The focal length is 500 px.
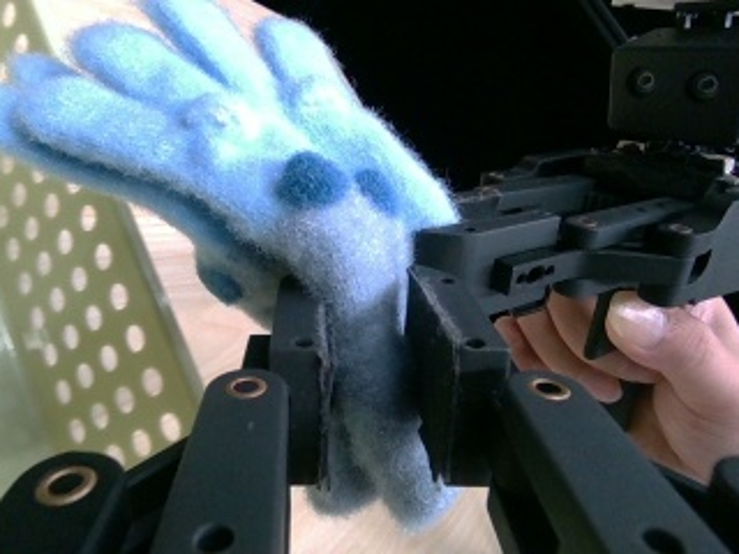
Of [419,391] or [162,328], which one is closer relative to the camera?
[419,391]

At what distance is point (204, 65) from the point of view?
0.325ft

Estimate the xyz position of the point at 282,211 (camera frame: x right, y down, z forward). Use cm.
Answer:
(-1.5, -1.1, 8.6)

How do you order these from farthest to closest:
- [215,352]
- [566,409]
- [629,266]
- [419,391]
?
[215,352] > [629,266] > [419,391] > [566,409]

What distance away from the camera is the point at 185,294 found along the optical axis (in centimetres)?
27.2

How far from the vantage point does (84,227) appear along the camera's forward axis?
162mm

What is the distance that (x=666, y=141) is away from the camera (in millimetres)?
181

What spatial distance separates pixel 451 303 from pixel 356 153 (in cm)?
3.7

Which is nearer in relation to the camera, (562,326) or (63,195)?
(63,195)

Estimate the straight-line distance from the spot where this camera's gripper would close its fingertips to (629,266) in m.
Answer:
0.069

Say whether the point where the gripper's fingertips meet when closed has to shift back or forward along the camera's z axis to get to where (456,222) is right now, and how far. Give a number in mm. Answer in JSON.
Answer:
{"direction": "forward", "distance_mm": 25}

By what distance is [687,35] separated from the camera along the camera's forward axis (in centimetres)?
17.6

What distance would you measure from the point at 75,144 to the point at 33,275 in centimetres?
12.1

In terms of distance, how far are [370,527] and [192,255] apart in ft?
0.633

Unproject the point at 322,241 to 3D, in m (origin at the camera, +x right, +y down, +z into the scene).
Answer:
(-0.008, -0.006, 0.085)

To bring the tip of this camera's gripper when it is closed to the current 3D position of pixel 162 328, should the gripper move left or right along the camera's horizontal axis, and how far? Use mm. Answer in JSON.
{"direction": "left", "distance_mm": 63}

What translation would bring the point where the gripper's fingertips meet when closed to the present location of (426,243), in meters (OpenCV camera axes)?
(0.015, -0.016, 0.011)

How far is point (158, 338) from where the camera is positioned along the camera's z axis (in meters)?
0.150

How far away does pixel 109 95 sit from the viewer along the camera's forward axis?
0.279ft

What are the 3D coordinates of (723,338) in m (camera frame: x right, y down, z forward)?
(0.136, 0.024, 0.206)

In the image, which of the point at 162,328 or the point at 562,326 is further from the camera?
the point at 562,326

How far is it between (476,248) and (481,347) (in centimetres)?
5.8

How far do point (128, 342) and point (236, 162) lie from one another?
0.319 ft

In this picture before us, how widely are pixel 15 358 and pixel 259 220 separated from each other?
160mm

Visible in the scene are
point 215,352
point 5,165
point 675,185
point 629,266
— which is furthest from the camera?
point 215,352

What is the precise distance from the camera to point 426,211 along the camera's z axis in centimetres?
13.1

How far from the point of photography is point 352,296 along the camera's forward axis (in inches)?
3.36
